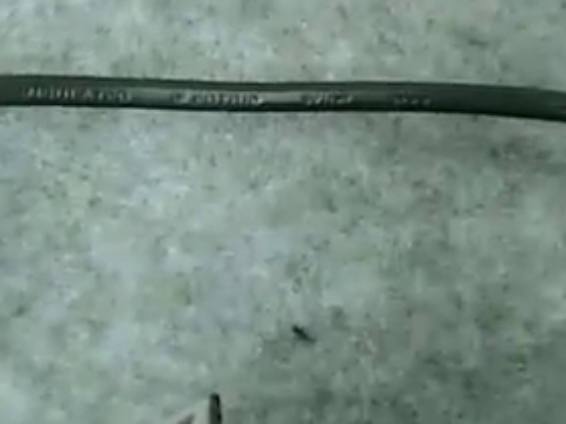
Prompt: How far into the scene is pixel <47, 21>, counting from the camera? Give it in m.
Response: It's 0.169 m away.

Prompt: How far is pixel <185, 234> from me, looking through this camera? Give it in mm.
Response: Roughly 162 mm from the viewpoint.

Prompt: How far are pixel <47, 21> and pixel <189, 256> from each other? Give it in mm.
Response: Approximately 50 mm.

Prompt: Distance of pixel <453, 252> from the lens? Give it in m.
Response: Roughly 0.166 m.

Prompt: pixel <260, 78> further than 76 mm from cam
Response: yes

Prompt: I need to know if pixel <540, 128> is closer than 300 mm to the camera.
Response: yes

